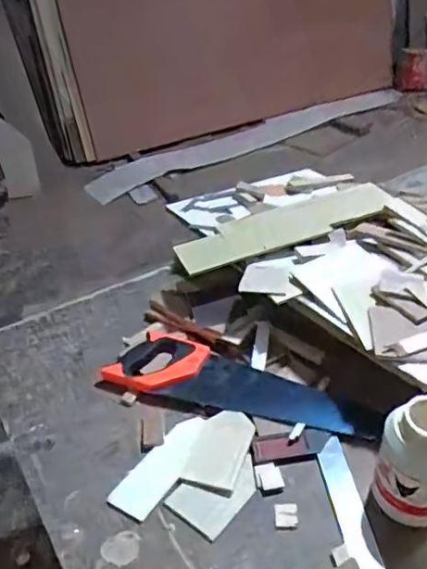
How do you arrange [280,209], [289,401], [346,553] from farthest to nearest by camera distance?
1. [280,209]
2. [289,401]
3. [346,553]

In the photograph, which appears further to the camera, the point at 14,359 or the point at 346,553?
the point at 14,359

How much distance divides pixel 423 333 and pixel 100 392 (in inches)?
19.52

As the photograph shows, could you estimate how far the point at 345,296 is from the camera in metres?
0.864

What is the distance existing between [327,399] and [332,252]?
0.266 m

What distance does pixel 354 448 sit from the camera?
76.5cm

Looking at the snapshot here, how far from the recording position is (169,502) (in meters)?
0.724

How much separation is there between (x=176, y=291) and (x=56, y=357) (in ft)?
0.779

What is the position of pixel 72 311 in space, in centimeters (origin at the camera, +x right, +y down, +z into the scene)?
(-26.4, 5.1, 105.2)

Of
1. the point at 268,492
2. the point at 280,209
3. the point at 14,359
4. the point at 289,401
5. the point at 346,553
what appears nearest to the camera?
the point at 346,553

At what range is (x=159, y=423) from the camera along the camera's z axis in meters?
0.827

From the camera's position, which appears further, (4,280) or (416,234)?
(4,280)

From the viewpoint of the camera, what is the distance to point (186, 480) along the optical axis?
744 millimetres

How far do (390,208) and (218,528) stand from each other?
637 millimetres

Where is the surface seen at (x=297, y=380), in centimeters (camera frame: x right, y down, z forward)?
(13.5, 15.3, 88.2)

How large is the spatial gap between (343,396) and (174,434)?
25.9cm

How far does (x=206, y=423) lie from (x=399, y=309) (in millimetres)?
329

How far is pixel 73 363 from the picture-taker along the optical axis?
36.58 inches

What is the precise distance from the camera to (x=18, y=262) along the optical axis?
2519 mm

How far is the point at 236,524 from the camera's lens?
2.298 feet

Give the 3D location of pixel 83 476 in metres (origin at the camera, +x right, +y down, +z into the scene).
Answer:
(-0.178, 0.264, 0.771)

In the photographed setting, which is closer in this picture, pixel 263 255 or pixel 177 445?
pixel 177 445

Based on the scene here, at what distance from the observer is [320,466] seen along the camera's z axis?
75.6 centimetres
